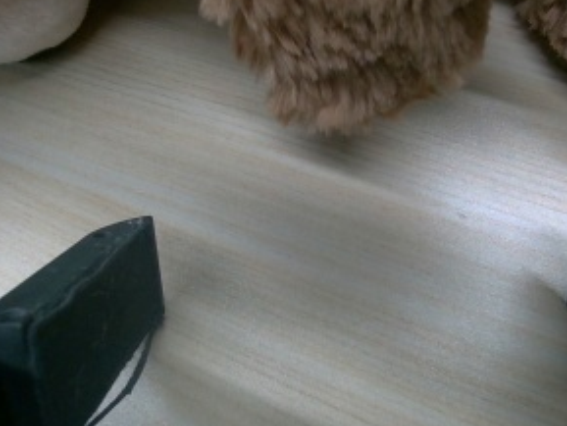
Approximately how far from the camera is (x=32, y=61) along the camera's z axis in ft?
0.467

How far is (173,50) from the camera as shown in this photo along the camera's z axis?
140 mm

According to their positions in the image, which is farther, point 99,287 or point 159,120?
point 159,120

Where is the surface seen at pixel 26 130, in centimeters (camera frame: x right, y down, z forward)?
(-7.4, -2.4, 13.0)

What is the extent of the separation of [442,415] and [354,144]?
7.0 cm

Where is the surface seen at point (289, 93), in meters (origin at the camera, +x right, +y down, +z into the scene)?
(0.001, -0.025, 0.088)

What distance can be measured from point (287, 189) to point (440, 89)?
48 mm

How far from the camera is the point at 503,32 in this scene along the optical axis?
0.431 feet

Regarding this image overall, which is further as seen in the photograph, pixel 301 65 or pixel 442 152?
pixel 442 152

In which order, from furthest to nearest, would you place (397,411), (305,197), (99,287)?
(305,197)
(397,411)
(99,287)

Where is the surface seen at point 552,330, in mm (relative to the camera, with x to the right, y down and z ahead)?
(61, 27, 91)

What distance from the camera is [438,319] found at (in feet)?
0.311

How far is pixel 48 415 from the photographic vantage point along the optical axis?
0.190ft

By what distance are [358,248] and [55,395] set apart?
0.222 feet

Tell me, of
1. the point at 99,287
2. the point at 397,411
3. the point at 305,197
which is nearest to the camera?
the point at 99,287

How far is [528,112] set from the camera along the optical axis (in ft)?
0.383

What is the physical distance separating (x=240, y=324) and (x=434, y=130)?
0.242 feet

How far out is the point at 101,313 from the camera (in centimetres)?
6.7

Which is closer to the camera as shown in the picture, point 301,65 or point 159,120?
point 301,65

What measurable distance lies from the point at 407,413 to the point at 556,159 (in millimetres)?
78

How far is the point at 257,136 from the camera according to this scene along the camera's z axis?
0.122 m

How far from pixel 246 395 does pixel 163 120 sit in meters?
0.079

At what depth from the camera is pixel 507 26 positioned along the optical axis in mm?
132
